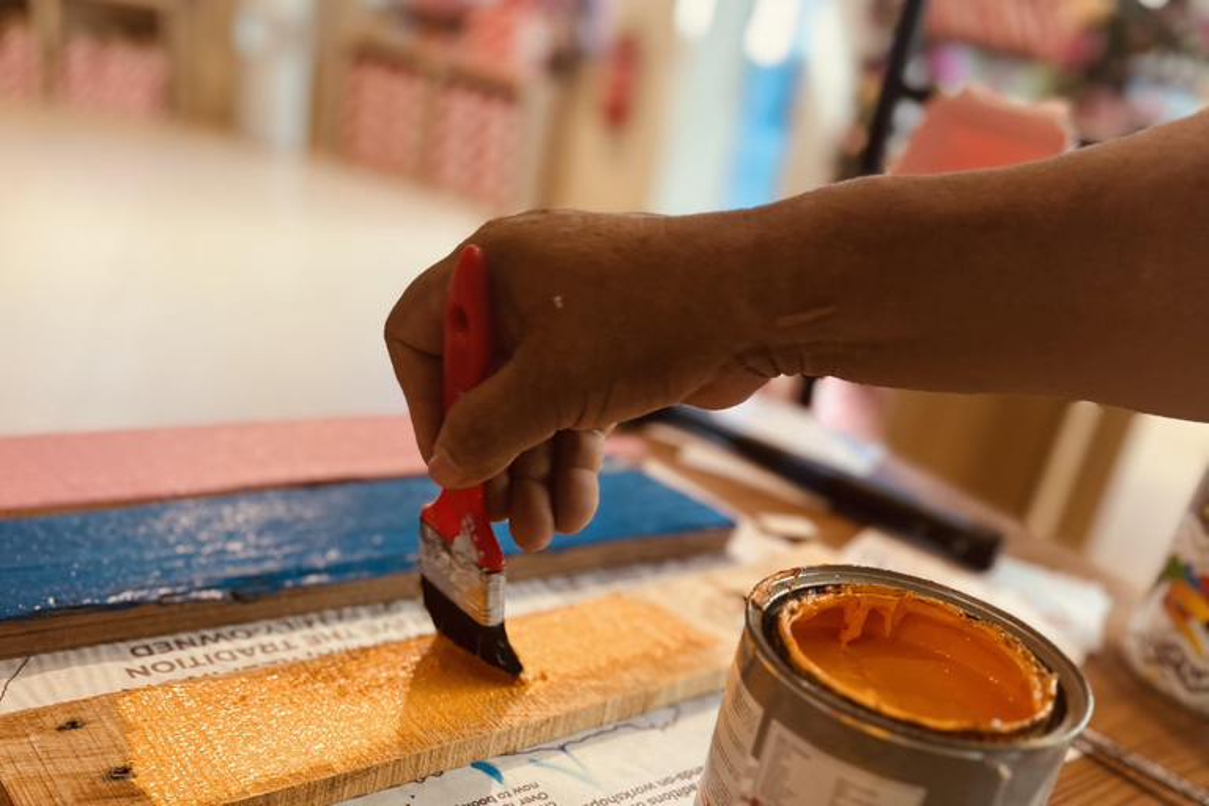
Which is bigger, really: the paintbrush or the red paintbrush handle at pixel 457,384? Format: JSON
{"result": "paintbrush"}
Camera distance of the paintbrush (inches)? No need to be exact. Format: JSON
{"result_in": 21}
